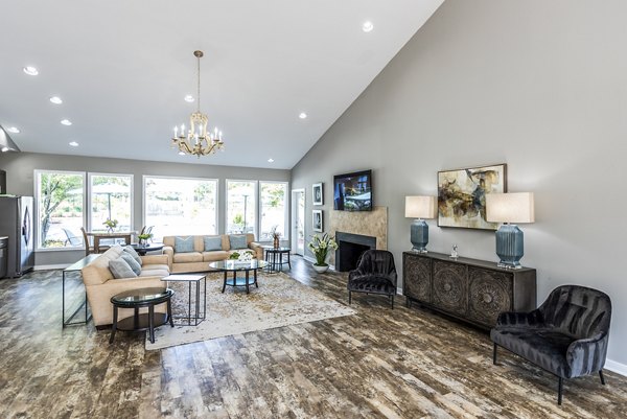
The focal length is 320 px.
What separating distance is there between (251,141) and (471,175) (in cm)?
518

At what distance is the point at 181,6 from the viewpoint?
391 cm

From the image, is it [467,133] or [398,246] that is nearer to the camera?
[467,133]

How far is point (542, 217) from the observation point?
3551 mm

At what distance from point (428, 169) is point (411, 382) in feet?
10.8

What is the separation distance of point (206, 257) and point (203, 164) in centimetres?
303

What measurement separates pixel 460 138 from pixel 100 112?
623 cm

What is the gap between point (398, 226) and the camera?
5688mm

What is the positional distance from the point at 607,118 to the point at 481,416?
2.90 m

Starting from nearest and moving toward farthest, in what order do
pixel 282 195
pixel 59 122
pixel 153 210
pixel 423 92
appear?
pixel 423 92
pixel 59 122
pixel 153 210
pixel 282 195

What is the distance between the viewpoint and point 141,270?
5.29m

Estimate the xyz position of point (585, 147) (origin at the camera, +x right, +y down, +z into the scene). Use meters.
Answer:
(2.70, -0.61, 3.16)

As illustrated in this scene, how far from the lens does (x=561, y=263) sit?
11.1 feet

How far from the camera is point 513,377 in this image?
9.33 feet

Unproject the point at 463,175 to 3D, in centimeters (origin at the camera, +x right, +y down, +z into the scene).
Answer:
(207, -48, 441)

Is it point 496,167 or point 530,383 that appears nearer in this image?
point 530,383

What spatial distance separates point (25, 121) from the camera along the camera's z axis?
6.04 metres

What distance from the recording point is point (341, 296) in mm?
5441

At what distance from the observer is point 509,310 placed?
3426 mm

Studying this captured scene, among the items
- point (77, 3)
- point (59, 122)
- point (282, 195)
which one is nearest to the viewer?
point (77, 3)

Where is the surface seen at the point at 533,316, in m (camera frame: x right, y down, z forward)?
(2.16, 1.05, 3.14)

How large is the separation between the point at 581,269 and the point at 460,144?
82.4 inches

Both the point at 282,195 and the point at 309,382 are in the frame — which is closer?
the point at 309,382
